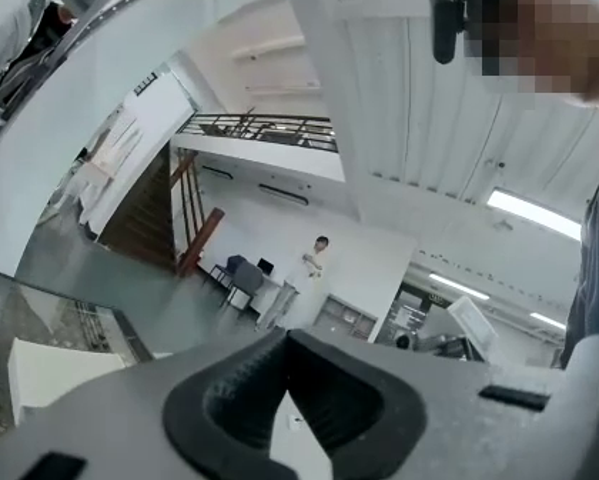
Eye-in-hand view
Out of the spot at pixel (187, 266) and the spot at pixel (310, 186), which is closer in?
spot at pixel (187, 266)

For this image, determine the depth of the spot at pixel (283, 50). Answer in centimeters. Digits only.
414

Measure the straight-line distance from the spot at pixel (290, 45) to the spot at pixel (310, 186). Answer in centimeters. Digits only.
357

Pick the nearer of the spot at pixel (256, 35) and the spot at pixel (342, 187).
spot at pixel (342, 187)

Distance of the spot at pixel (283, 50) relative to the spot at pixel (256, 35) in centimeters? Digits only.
89

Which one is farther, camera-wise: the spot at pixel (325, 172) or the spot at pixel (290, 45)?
spot at pixel (290, 45)

